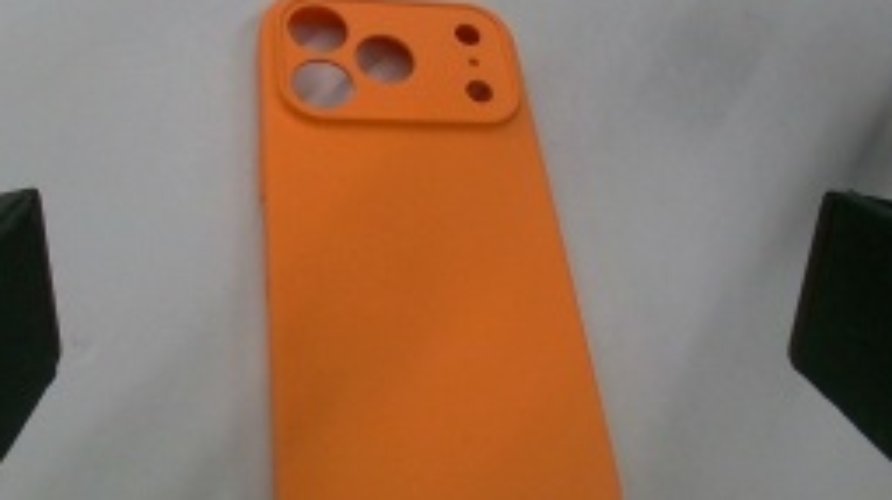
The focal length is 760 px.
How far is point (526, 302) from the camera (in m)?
0.18
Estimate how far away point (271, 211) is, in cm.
18.3
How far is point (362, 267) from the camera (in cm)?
17.9
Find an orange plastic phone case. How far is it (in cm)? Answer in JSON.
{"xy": [439, 421], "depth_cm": 16.5}
